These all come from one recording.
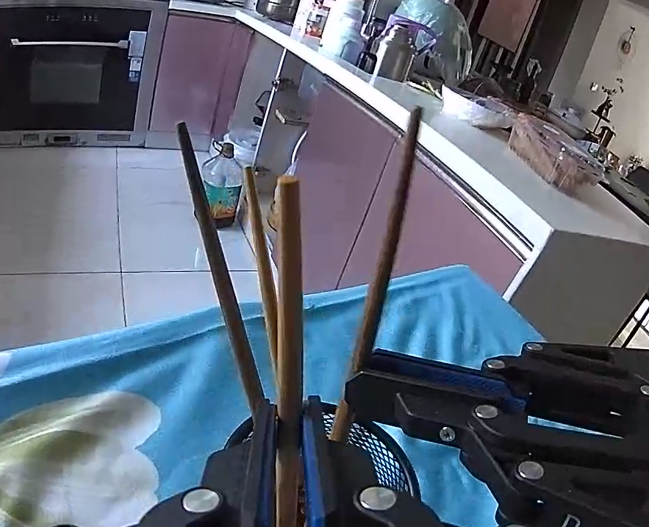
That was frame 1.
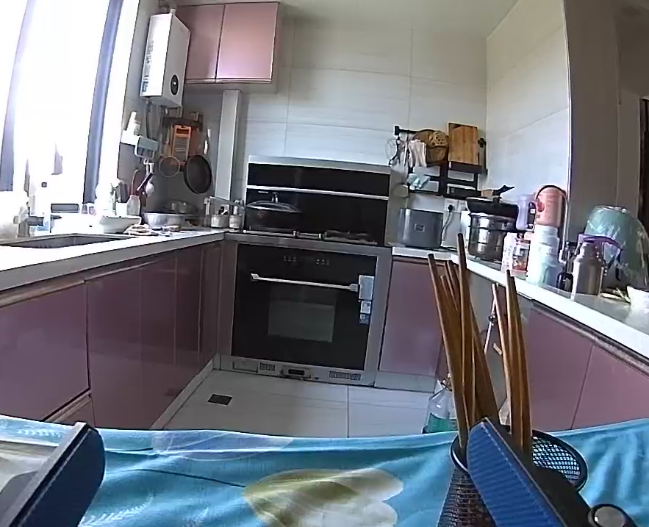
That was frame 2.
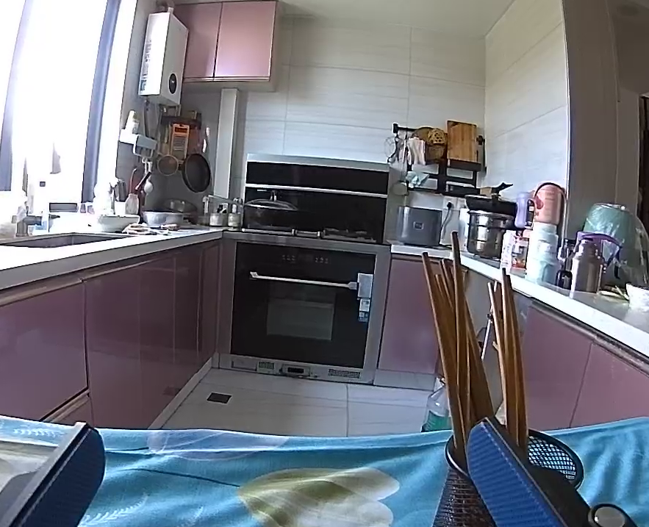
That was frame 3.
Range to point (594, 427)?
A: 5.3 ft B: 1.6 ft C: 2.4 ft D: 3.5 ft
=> B
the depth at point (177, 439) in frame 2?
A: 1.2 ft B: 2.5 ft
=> A
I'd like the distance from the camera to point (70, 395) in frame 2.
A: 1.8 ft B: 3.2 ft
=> B
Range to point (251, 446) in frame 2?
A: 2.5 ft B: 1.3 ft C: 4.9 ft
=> B
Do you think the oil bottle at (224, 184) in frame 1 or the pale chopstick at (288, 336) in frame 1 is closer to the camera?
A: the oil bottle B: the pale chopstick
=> B
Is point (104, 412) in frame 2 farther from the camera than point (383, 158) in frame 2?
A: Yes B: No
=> B
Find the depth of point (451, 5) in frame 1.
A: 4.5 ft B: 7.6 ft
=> A
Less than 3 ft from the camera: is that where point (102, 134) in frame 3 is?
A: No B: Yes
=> A
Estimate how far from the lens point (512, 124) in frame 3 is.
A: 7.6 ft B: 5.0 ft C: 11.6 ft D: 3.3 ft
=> A
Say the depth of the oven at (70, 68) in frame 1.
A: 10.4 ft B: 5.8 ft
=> B
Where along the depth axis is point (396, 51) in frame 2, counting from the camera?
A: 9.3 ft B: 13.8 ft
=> A
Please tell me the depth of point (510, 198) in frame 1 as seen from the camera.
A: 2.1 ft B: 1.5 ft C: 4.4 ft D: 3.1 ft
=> A
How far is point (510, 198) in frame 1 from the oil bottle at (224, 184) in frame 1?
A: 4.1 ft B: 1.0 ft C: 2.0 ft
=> A
